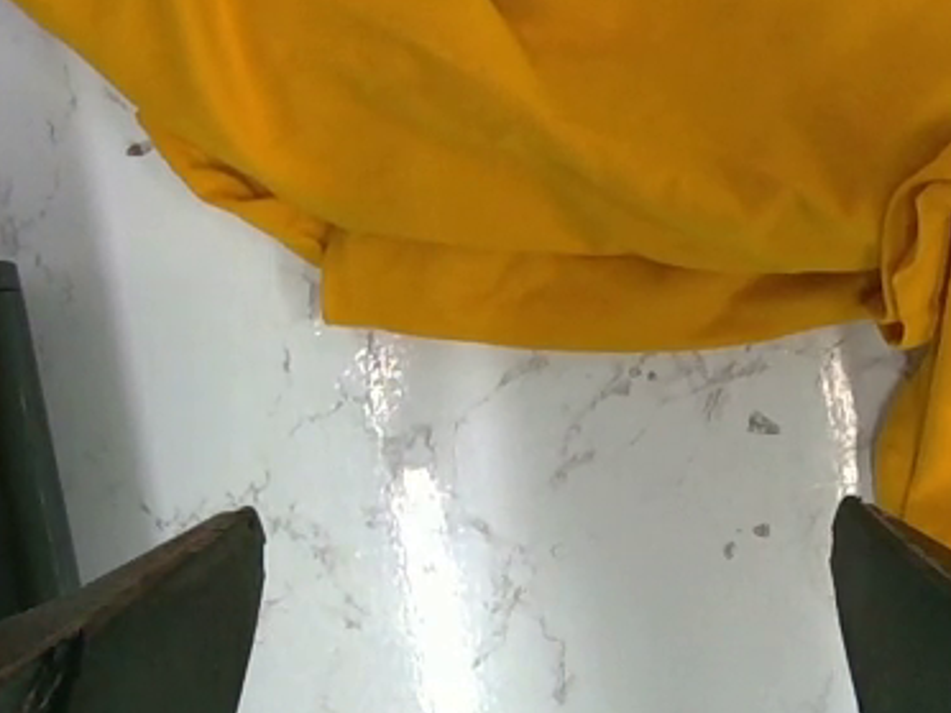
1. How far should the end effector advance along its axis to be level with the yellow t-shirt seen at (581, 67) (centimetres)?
14.7
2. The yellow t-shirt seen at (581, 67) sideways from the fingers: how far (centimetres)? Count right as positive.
0.9
